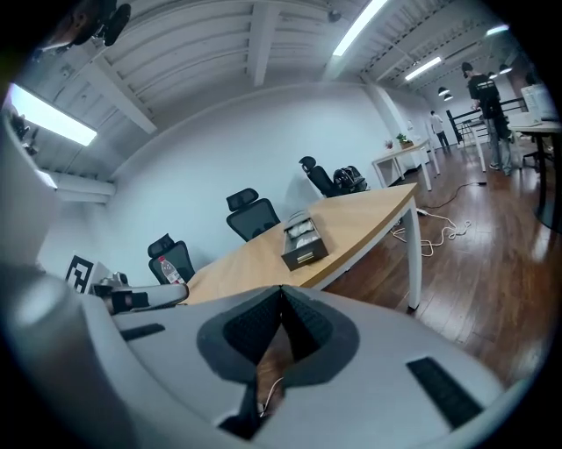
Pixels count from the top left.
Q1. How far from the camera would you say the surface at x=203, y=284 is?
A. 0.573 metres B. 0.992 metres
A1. A. 0.573 metres

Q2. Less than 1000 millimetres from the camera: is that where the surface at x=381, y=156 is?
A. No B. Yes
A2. A. No

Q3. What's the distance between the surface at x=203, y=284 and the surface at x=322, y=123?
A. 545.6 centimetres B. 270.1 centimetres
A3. B. 270.1 centimetres

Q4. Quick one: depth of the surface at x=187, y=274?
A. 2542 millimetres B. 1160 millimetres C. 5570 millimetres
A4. B. 1160 millimetres

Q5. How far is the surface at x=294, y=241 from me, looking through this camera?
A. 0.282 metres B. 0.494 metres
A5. B. 0.494 metres

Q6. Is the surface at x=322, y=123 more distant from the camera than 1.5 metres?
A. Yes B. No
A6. A. Yes

